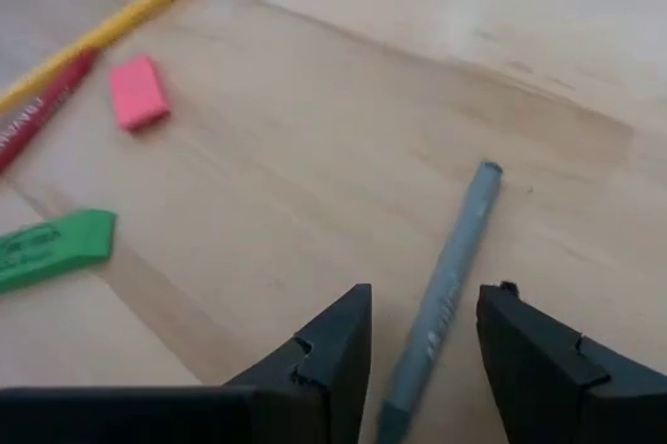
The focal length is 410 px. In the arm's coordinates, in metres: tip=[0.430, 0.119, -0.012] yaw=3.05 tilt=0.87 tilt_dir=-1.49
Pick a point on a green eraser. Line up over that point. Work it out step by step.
Green eraser: pixel (46, 248)
Where the gripper would land: (429, 301)
Offset right in the image ≈ -0.130 m
Offset up in the image ≈ 0.025 m
Image right, in the arm's axes = (cos(yaw), sin(yaw)) = (cos(3.05), sin(3.05)) = (-0.996, 0.091)
Image up, in the arm's axes = (-sin(yaw), cos(yaw)) = (-0.091, -0.996)
Move = offset right × image right + offset up × image up = -0.130 × (-0.996, 0.091) + 0.025 × (-0.091, -0.996) = (0.127, -0.037) m
New position = tip + move = (0.430, 0.119) + (0.127, -0.037) = (0.557, 0.082) m
Distance to move = √(0.127² + (-0.037)²) = 0.132 m
Lined up to begin with (within 0.02 m)? 0.132 ≥ 0.02, so no
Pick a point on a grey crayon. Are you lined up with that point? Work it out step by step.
Grey crayon: pixel (455, 259)
Where the gripper would land: (429, 301)
Offset right in the image ≈ 0.007 m
Offset up in the image ≈ 0.012 m
Image right, in the arm's axes = (cos(yaw), sin(yaw)) = (cos(3.05), sin(3.05)) = (-0.996, 0.091)
Image up, in the arm's axes = (-sin(yaw), cos(yaw)) = (-0.091, -0.996)
Move = offset right × image right + offset up × image up = 0.007 × (-0.996, 0.091) + 0.012 × (-0.091, -0.996) = (-0.008, -0.011) m
New position = tip + move = (0.430, 0.119) + (-0.008, -0.011) = (0.422, 0.108) m
Distance to move = √((-0.008)² + (-0.011)²) = 0.014 m
Lined up (within 0.02 m)? 0.014 < 0.02, so yes
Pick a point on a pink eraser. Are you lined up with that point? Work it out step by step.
Pink eraser: pixel (138, 91)
Where the gripper would land: (429, 301)
Offset right in the image ≈ -0.119 m
Offset up in the image ≈ 0.099 m
Image right, in the arm's axes = (cos(yaw), sin(yaw)) = (cos(3.05), sin(3.05)) = (-0.996, 0.091)
Image up, in the arm's axes = (-sin(yaw), cos(yaw)) = (-0.091, -0.996)
Move = offset right × image right + offset up × image up = -0.119 × (-0.996, 0.091) + 0.099 × (-0.091, -0.996) = (0.110, -0.109) m
New position = tip + move = (0.430, 0.119) + (0.110, -0.109) = (0.540, 0.010) m
Distance to move = √(0.110² + (-0.109)²) = 0.155 m
Lined up (within 0.02 m)? 0.155 ≥ 0.02, so no
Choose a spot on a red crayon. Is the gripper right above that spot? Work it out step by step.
Red crayon: pixel (27, 114)
Where the gripper would land: (429, 301)
Offset right in the image ≈ -0.179 m
Offset up in the image ≈ 0.099 m
Image right, in the arm's axes = (cos(yaw), sin(yaw)) = (cos(3.05), sin(3.05)) = (-0.996, 0.091)
Image up, in the arm's axes = (-sin(yaw), cos(yaw)) = (-0.091, -0.996)
Move = offset right × image right + offset up × image up = -0.179 × (-0.996, 0.091) + 0.099 × (-0.091, -0.996) = (0.169, -0.115) m
New position = tip + move = (0.430, 0.119) + (0.169, -0.115) = (0.599, 0.004) m
Distance to move = √(0.169² + (-0.115)²) = 0.204 m
Lined up (within 0.02 m)? 0.204 ≥ 0.02, so no
